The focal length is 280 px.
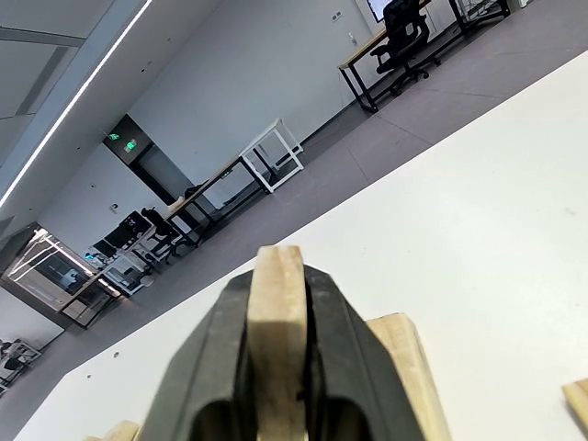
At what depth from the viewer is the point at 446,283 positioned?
22.4cm

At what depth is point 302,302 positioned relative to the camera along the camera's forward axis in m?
0.07

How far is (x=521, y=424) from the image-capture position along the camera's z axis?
135 mm

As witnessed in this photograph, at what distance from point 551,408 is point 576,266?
0.09m

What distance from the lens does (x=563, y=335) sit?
0.494 feet

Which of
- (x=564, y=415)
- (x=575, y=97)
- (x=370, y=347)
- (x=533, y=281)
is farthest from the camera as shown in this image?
(x=575, y=97)

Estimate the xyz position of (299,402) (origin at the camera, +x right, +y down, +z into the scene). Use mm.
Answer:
(2, 39, 68)

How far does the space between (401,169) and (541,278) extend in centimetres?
25.8

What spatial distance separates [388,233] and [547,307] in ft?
0.53

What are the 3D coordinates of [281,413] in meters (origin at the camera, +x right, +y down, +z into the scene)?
(-0.002, 0.043, 0.069)

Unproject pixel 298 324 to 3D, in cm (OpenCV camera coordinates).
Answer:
(0.2, 1.9, 6.2)

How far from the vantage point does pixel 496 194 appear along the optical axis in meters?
0.26

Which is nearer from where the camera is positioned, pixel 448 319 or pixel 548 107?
pixel 448 319

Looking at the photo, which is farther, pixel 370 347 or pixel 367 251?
pixel 367 251

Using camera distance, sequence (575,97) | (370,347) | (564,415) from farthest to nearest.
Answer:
(575,97) > (564,415) > (370,347)

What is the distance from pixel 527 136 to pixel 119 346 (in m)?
0.79

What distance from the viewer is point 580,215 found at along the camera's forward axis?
19.1cm

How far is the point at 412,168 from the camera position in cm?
38.5

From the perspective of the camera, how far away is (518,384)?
148 mm

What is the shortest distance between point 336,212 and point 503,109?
0.25 metres

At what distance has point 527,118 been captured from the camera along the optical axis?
31.0 centimetres

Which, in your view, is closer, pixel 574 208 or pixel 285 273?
pixel 285 273

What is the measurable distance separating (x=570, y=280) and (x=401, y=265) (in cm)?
11.9
